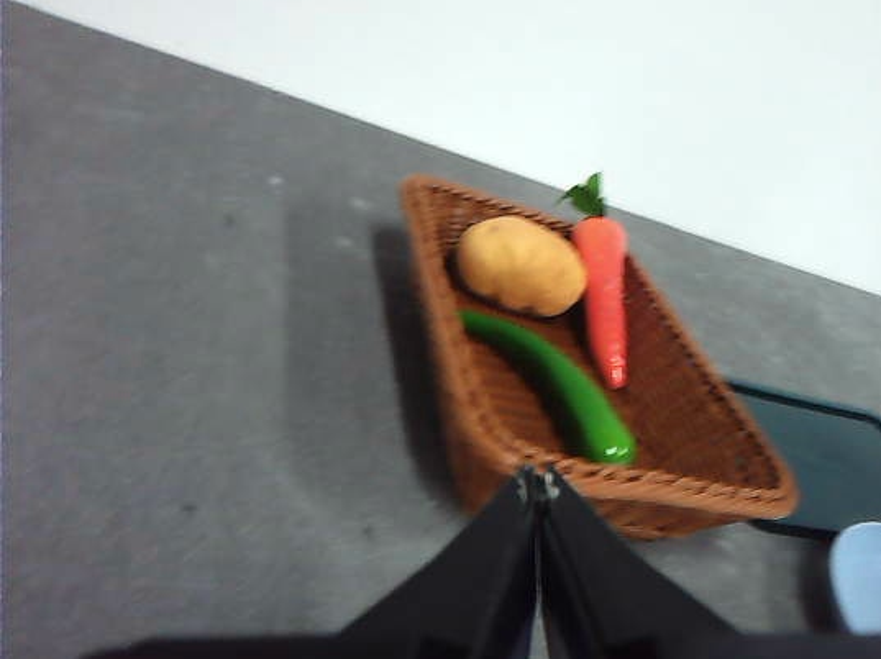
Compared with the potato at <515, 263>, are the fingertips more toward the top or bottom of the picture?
bottom
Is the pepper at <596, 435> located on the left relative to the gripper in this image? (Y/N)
N
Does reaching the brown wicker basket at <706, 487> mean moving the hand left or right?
right
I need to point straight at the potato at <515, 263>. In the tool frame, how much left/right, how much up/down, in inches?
left by 0.6 in / down by 2.0 in
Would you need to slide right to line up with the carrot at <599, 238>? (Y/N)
Y
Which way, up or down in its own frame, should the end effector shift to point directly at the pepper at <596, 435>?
down
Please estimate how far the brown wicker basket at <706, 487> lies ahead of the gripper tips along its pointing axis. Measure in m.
0.202 m
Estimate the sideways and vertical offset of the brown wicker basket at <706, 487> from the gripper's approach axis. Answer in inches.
right by 3.1 in / down by 4.6 in
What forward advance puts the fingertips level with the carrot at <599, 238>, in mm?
429 mm
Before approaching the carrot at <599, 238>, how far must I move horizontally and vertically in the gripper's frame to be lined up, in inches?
right by 1.7 in / down by 1.9 in
